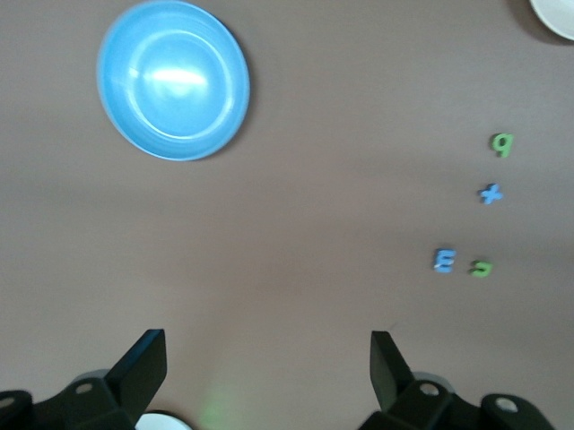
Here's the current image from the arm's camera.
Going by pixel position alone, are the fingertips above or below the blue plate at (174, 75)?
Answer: below
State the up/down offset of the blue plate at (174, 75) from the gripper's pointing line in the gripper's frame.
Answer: up by 230 mm
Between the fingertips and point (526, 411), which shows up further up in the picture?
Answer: the fingertips
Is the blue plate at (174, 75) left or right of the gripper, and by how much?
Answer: left by 147 mm
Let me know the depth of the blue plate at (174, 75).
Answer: 471 mm
